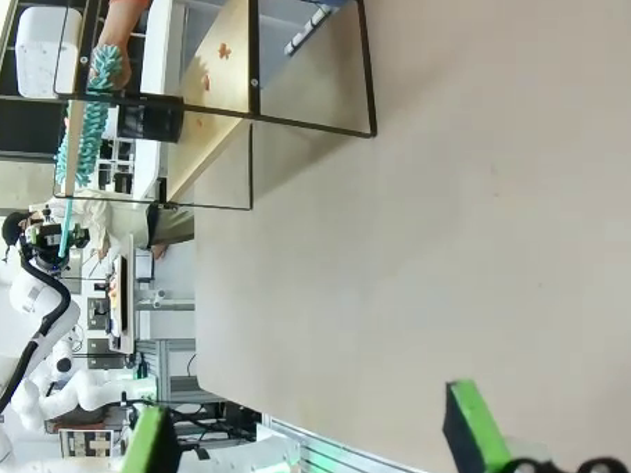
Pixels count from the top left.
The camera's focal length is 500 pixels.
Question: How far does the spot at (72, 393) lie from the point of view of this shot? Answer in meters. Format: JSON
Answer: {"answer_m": 2.10}

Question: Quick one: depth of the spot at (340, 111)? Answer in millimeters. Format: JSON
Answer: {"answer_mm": 658}

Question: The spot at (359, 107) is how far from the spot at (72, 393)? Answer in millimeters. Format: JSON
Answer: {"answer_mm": 2119}

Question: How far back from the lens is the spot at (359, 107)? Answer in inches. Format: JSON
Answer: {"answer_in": 24}

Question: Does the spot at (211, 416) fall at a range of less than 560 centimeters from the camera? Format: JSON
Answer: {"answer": true}

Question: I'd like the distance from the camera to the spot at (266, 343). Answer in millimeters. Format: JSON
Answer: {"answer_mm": 841}

